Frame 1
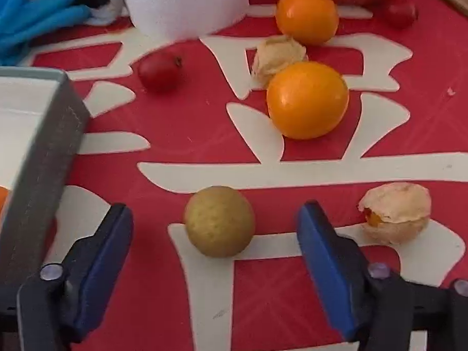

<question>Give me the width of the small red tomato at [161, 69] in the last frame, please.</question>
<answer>2.4 centimetres</answer>
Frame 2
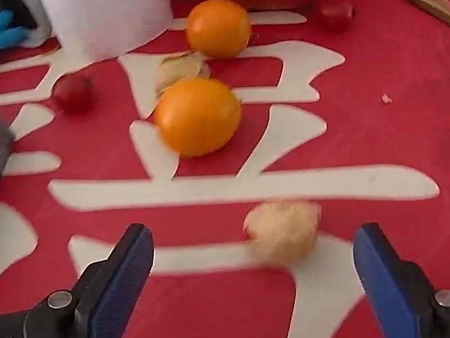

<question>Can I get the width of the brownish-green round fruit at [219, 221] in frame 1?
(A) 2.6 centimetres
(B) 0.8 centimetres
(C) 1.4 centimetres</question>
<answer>A</answer>
